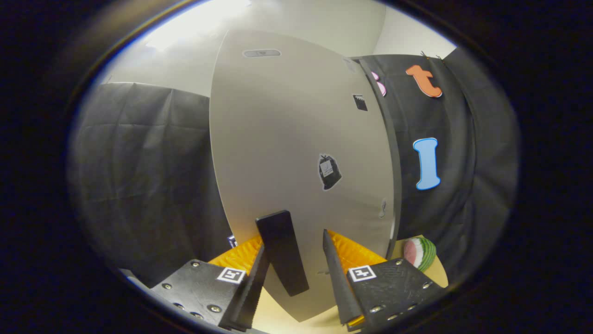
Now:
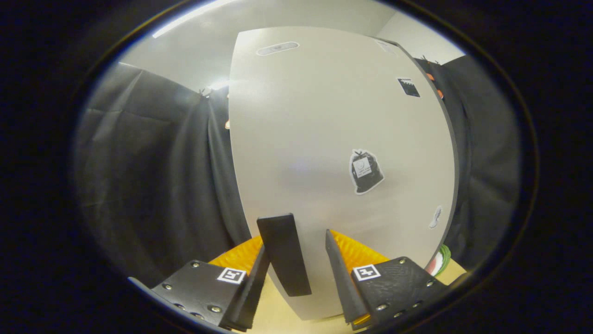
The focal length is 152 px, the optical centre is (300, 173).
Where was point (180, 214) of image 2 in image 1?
[217, 197]
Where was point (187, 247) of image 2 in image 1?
[219, 223]
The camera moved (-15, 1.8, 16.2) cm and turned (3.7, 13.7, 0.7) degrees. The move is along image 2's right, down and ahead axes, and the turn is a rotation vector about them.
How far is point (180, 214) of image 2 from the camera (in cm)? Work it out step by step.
In image 1: (217, 197)
Lens distortion: too large to triangulate
Estimated depth ≈ 50.7 cm
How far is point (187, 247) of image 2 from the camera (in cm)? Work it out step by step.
In image 1: (219, 223)
Lens distortion: too large to triangulate
Estimated depth ≈ 46.7 cm
